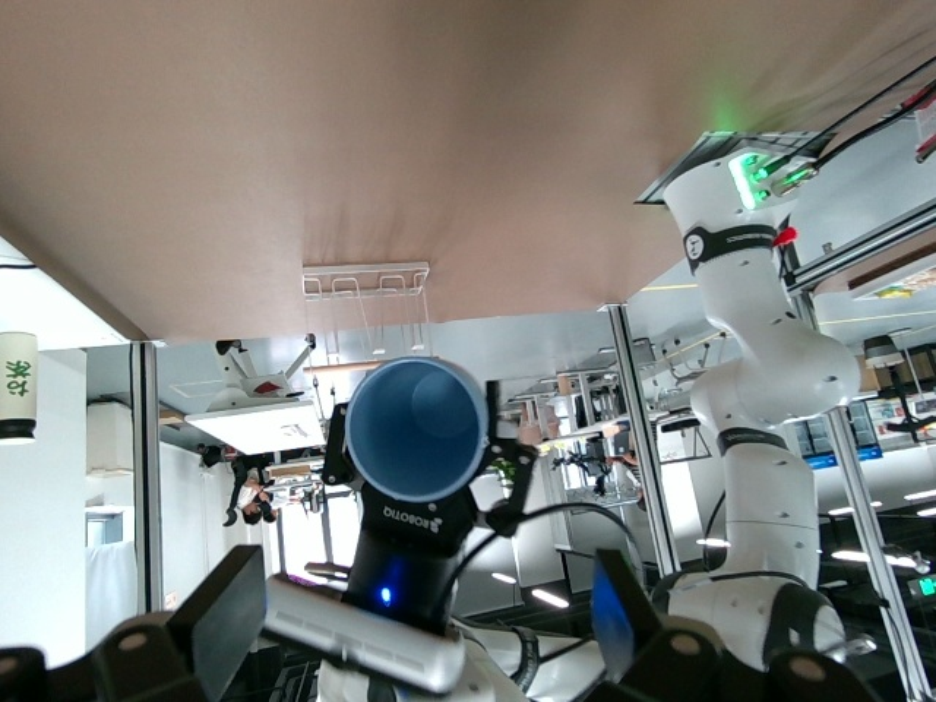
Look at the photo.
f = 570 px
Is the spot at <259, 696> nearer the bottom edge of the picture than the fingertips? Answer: yes
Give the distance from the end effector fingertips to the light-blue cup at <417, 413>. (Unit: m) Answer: 0.183
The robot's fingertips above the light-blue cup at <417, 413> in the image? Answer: no
